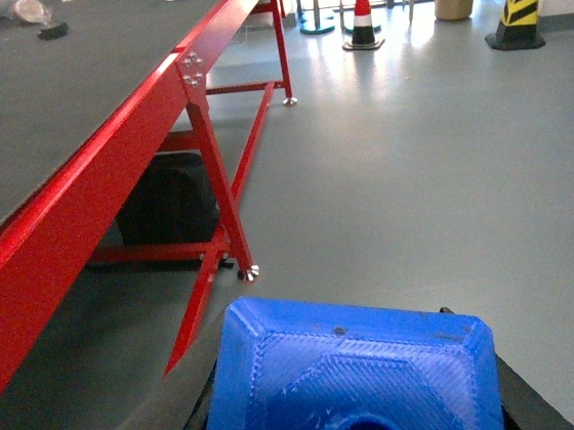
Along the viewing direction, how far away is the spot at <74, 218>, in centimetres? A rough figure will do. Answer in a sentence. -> Along the camera's viewing axis, the spot at <74, 218> is 57 centimetres out.
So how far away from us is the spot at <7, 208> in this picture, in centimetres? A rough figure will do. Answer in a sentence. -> The range from the camera to the spot at <7, 208> is 52 centimetres.
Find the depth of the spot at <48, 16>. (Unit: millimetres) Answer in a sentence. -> Looking through the camera, the spot at <48, 16> is about 1390 millimetres away.
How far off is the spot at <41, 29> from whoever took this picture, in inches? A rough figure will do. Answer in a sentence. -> In this image, the depth of the spot at <41, 29> is roughly 52 inches.
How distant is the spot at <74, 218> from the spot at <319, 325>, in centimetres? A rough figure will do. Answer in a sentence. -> The real-world distance between the spot at <319, 325> and the spot at <74, 218> is approximately 58 centimetres.
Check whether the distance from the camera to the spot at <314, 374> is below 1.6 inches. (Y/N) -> N
